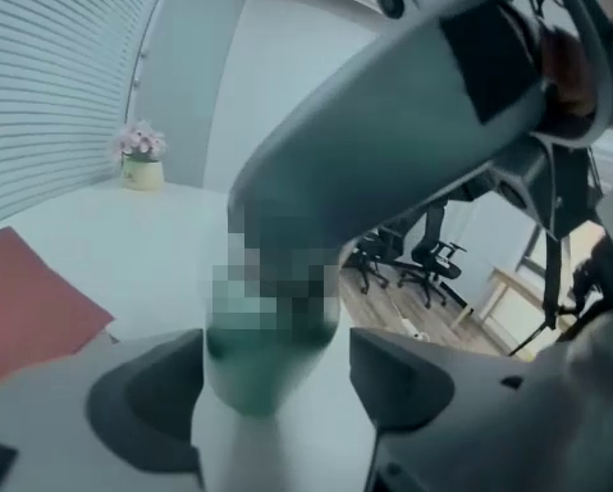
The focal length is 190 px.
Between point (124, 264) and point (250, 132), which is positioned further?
point (250, 132)

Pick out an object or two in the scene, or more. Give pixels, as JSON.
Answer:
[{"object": "travel cup", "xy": [378, 155]}]

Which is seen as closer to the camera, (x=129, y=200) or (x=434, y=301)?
(x=129, y=200)

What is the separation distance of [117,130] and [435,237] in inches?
105.72

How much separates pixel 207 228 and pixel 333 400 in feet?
1.07

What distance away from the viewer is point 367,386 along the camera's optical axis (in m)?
0.07

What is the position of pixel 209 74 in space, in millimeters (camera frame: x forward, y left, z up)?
(917, 612, 1158)

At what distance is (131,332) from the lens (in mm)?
114

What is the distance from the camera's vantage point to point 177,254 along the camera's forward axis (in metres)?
0.23

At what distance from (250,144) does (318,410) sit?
71.46 inches

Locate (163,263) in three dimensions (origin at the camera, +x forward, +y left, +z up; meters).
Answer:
(0.203, 0.179, -0.024)

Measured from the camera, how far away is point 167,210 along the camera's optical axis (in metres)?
0.34

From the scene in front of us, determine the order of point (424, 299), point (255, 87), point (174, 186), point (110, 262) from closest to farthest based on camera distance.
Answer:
1. point (110, 262)
2. point (174, 186)
3. point (255, 87)
4. point (424, 299)

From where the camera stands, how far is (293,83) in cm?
143.3

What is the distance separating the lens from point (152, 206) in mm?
334

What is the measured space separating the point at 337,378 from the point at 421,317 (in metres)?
2.08

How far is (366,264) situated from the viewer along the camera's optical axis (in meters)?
2.19

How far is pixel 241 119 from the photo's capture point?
1412mm
